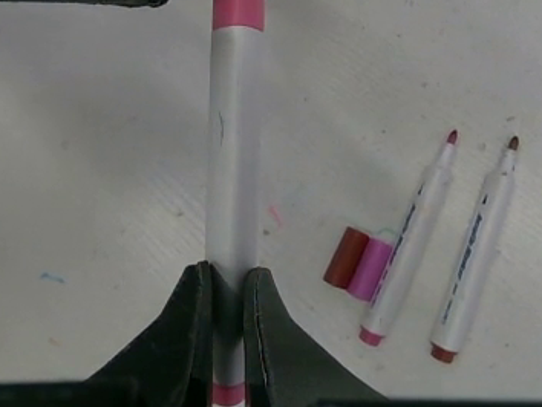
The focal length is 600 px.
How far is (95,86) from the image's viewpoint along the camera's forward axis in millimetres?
350

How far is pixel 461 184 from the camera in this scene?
300 mm

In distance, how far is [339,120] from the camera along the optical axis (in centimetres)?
31.6

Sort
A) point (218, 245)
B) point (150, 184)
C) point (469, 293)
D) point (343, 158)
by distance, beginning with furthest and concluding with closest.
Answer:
point (150, 184)
point (343, 158)
point (469, 293)
point (218, 245)

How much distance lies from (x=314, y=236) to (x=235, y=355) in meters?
0.18

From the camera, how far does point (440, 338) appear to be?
0.29m

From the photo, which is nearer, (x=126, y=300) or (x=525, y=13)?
(x=525, y=13)

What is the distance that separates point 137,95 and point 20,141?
0.269 ft

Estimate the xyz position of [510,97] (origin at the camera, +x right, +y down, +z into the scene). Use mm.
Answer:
(116, -52, 297)

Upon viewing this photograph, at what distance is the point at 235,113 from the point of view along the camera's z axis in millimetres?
141

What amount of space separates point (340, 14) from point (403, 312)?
0.16 m

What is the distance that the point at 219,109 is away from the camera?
142mm

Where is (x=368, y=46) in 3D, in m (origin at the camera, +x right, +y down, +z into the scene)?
(0.051, -0.082, 0.314)

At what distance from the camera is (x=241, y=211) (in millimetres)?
142

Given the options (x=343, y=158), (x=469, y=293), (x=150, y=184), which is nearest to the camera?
(x=469, y=293)

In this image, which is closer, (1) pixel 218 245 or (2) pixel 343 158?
(1) pixel 218 245

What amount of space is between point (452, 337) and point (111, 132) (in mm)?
213

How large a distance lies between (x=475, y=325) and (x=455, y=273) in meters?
0.03

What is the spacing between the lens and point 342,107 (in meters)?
0.32

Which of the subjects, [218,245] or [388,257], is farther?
[388,257]

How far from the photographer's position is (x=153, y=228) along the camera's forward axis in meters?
0.34

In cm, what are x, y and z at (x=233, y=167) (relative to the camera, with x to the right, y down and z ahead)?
(-0.9, -0.9, 14.1)

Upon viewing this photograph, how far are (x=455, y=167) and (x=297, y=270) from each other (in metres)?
0.09
